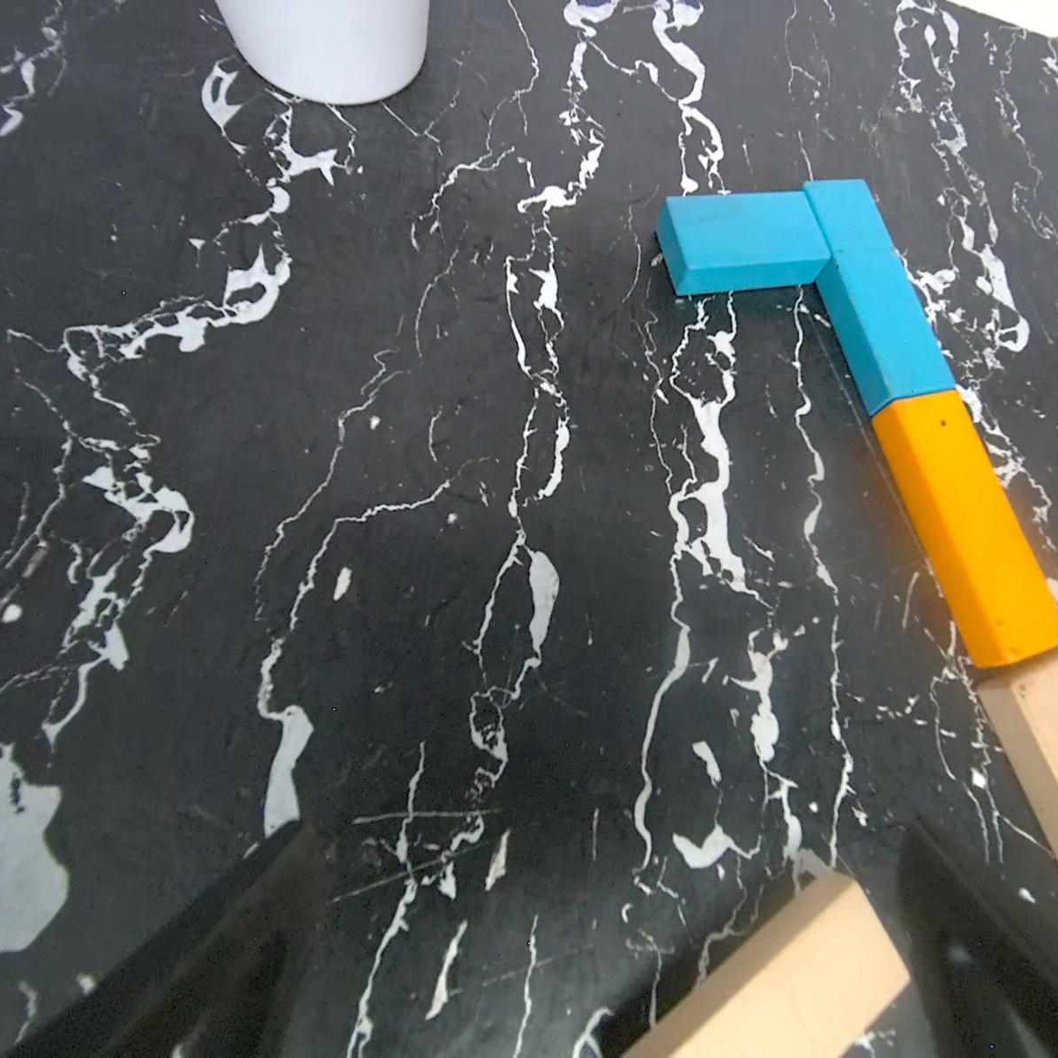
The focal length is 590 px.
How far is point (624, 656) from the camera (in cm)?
17.1
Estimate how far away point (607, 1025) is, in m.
0.142
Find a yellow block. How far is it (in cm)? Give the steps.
Pixel: (991, 578)
Opposite edges: (925, 547), (1011, 508)
Apparent size = √((1011 - 925)² + (547 - 508)²) = 94 px
Physical size ≈ 3.0 cm
Depth = focal length × physical size / apparent size = 590 × 3.0 / 94 = 18.8 cm
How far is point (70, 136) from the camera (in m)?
0.186
